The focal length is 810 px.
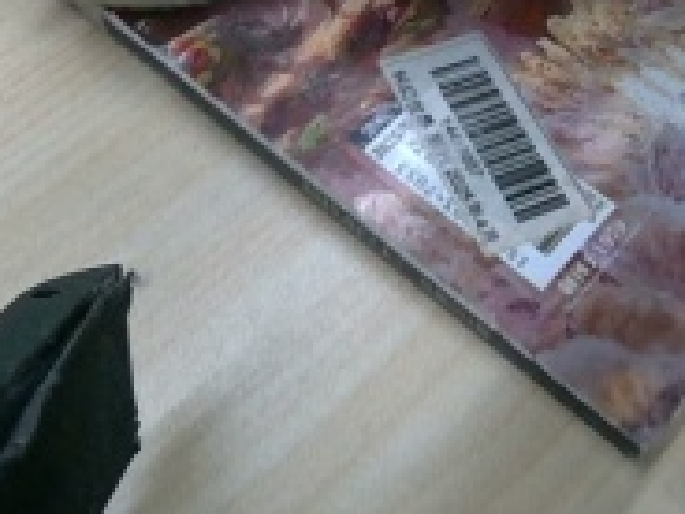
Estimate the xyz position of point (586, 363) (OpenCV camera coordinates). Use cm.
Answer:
(3.5, 1.5, 11.4)

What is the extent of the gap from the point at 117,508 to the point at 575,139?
8.9cm

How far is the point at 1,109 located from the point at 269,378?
2.67 inches

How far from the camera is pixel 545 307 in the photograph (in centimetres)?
11.7

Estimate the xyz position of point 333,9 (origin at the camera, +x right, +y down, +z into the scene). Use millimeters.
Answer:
(-2, -44, 142)

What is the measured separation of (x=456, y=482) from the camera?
113 mm

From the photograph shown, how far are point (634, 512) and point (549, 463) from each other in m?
0.013

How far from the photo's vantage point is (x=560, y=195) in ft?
0.412

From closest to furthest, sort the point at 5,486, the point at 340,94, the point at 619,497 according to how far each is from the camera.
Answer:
1. the point at 5,486
2. the point at 619,497
3. the point at 340,94

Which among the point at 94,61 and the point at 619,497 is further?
the point at 94,61

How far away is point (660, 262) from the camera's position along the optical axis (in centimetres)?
12.0

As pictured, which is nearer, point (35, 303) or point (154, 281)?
point (35, 303)

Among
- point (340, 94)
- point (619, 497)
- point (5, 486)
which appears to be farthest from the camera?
point (340, 94)

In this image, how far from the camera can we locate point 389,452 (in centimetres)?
11.5

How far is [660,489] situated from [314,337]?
5.4cm

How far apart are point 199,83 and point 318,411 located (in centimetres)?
5.8

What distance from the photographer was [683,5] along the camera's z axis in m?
0.143

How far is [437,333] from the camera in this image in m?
0.122

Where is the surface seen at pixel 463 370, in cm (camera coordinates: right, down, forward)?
(1.8, 1.7, 12.0)

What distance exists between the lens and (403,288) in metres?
0.126

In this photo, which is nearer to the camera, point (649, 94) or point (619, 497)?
point (619, 497)

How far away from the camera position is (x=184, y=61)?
5.40 inches

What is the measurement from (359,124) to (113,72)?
4.6 cm
